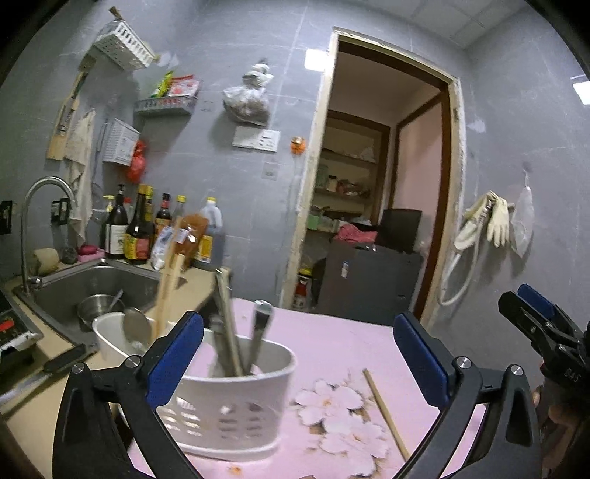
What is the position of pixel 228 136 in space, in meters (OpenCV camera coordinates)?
(-0.262, -0.436, 0.776)

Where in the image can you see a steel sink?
[92,284]

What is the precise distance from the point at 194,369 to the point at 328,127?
231.1 cm

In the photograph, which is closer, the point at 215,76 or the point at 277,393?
the point at 277,393

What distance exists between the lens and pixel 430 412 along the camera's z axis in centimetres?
23.0

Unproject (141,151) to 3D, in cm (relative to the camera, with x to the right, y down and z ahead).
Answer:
(-63.3, -39.4, 70.2)

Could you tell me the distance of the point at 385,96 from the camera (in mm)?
1743

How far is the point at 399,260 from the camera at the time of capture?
130.3 centimetres

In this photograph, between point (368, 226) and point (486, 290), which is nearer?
point (486, 290)

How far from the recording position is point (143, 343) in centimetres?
16.8

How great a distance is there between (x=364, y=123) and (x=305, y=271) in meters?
1.585

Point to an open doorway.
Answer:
(372,221)

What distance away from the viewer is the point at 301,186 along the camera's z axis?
0.832 meters

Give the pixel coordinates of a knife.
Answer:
(44, 369)

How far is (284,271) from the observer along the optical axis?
87.4 centimetres

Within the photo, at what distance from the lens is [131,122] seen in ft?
2.102

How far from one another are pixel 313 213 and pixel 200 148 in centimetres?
141.1

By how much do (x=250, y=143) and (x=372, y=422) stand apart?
887 mm

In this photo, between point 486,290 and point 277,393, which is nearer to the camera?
point 277,393

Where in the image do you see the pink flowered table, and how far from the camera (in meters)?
[332,343], 0.429 meters

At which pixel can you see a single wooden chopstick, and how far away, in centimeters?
(385,416), 23.4 centimeters

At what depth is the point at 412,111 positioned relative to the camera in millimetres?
1523

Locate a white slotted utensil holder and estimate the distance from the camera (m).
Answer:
(236, 409), 0.139 m
